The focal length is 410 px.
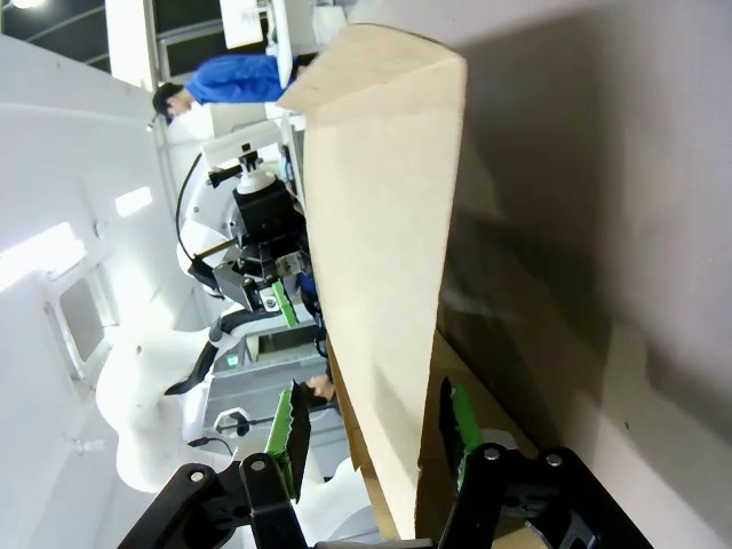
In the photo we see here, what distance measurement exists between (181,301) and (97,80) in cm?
292.6

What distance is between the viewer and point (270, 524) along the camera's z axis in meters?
0.088

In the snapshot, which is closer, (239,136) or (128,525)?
(239,136)

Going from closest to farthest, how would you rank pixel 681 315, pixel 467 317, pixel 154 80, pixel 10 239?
pixel 681 315
pixel 467 317
pixel 10 239
pixel 154 80

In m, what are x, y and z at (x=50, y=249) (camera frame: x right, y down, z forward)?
(-2.101, -0.235, 2.208)

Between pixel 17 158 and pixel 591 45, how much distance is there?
9.634ft

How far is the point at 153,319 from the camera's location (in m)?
3.955

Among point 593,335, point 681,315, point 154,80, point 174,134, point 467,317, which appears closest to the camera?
point 681,315

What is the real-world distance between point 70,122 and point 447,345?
3597 millimetres

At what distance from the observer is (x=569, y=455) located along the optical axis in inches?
4.20

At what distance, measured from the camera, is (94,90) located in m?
3.011

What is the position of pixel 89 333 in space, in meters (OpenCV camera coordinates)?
(-2.020, 0.353, 2.567)

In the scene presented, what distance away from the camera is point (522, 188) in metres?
0.174

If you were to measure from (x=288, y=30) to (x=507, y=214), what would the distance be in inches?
51.89

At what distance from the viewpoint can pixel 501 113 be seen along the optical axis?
0.567 feet

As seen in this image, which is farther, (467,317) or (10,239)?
(10,239)

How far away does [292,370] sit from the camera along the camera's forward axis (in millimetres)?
5233

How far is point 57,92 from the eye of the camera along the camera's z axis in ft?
7.636

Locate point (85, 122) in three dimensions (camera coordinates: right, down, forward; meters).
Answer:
(-2.444, -1.412, 2.844)

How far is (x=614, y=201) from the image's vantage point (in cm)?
11.9

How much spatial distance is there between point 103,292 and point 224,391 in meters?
2.580

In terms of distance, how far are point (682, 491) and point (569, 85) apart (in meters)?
0.147

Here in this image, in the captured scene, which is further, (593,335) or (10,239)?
(10,239)
